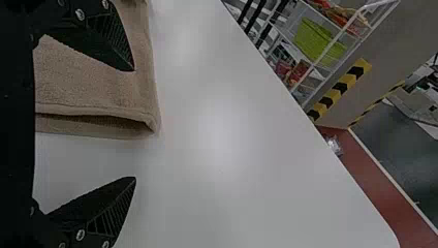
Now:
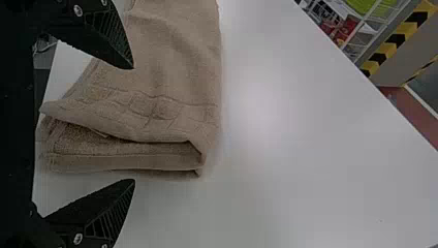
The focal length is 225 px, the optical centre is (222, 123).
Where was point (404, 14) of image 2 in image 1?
[346, 67]
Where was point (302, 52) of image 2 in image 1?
[244, 79]
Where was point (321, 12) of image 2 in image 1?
[281, 55]
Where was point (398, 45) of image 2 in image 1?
[342, 93]
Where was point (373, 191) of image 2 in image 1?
[291, 224]
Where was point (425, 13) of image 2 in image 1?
[361, 69]
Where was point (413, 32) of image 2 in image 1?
[353, 83]
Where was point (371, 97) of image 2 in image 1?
[304, 130]
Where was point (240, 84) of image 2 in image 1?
[167, 100]
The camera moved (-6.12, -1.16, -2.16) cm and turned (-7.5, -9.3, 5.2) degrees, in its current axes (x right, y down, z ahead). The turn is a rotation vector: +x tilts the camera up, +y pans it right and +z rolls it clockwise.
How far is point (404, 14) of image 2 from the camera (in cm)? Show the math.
In image 1: (346, 67)
Lens distortion: small
Corrected for the turn = (346, 67) rotated by (7.5, 9.3, -5.2) degrees = (399, 11)
Shift in x = 399 − 404 = -5 px, too small to triangulate
Depth ≈ 174.7 cm
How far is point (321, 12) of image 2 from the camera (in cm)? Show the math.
In image 1: (281, 55)
Lens distortion: small
Corrected for the turn = (281, 55) rotated by (7.5, 9.3, -5.2) degrees = (318, 9)
Shift in x = 318 − 321 = -3 px, too small to triangulate
Depth ≈ 233.5 cm
